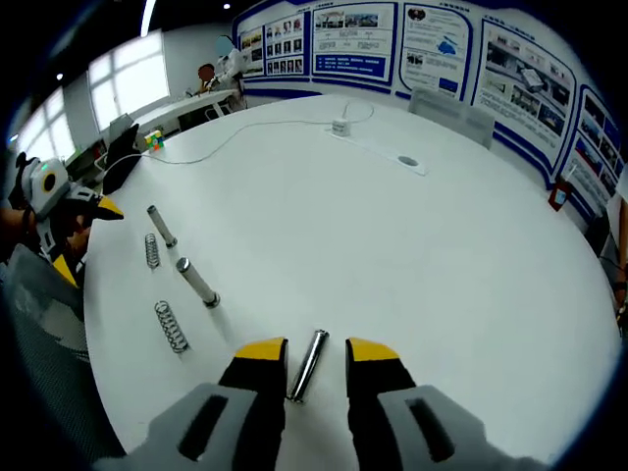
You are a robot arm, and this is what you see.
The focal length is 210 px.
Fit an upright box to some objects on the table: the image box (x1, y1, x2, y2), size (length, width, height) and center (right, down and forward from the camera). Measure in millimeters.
1. metal pin: [176, 257, 220, 308], [13, 9, 59], [-90, 40, 143] mm

